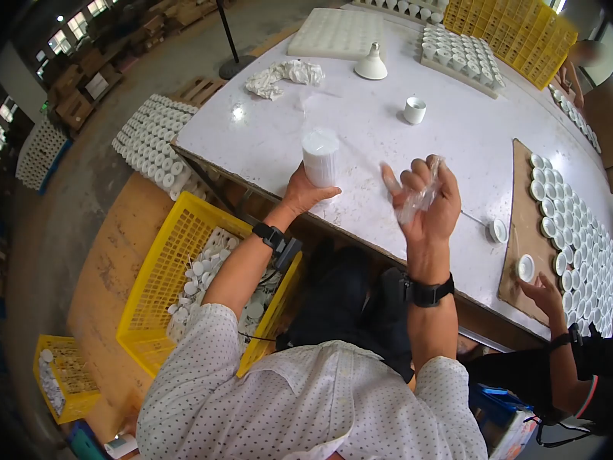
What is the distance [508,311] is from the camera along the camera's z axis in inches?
16.10

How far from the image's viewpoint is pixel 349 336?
1.622ft

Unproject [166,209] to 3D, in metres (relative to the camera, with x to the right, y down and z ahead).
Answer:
(-0.959, -0.136, 1.398)

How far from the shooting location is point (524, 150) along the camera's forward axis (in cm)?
54.5

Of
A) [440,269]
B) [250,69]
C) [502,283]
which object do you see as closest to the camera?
[440,269]

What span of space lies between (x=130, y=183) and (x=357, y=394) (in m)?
1.954

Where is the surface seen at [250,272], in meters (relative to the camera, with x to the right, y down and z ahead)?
(-0.095, 0.071, 0.385)

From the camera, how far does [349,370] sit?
30.4 centimetres

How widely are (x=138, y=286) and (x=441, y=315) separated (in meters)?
1.054

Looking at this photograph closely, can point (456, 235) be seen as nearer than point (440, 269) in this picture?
No

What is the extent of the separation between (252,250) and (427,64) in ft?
3.117

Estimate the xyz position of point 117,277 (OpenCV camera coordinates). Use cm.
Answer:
(-125.3, 31.7, 116.3)

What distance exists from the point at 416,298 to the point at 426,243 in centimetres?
8.4

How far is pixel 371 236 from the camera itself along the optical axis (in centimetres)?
49.5

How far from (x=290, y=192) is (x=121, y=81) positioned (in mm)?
3401

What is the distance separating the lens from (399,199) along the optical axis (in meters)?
0.281

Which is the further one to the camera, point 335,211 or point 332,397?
point 335,211

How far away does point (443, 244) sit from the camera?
26.2 centimetres

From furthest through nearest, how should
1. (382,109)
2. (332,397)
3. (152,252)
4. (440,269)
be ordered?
(152,252) → (382,109) → (440,269) → (332,397)

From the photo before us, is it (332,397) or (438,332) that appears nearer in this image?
(332,397)

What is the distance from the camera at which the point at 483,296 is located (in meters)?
0.435

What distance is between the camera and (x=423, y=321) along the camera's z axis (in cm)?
29.8

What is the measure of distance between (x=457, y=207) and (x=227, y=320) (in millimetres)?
331
